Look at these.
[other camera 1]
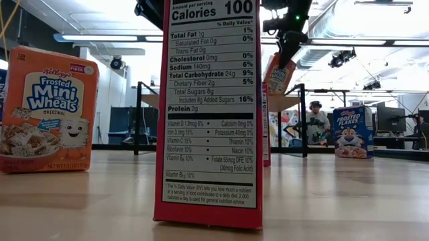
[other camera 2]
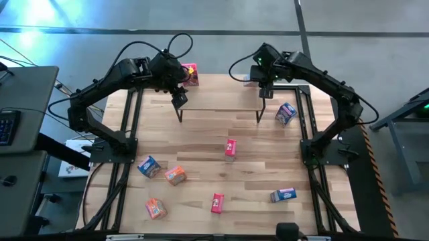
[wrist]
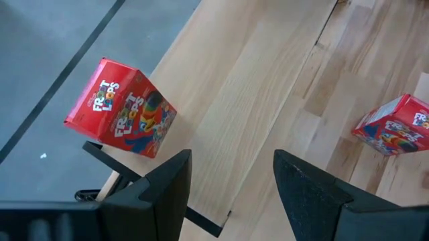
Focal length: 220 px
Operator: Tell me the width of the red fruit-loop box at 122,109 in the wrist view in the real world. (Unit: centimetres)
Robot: Approximately 7.2 centimeters
